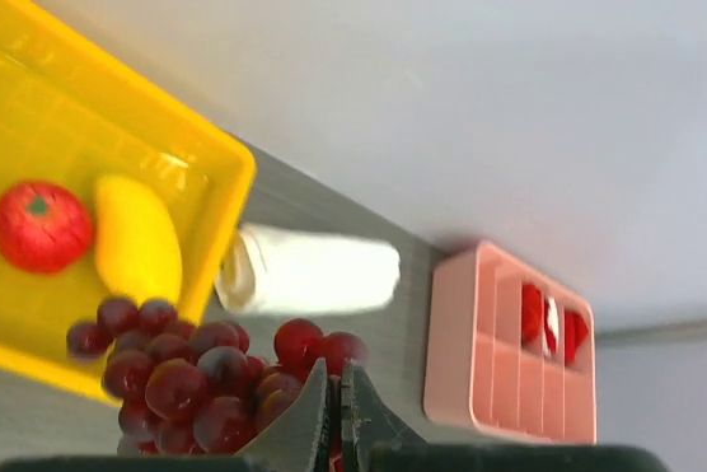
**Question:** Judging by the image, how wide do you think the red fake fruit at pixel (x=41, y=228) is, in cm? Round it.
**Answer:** Approximately 6 cm

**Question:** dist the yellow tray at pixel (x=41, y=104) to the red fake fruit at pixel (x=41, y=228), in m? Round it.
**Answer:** Approximately 0.14 m

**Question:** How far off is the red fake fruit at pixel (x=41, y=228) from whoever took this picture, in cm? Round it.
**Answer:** Approximately 33 cm

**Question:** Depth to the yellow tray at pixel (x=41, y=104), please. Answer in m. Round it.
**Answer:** Approximately 0.40 m

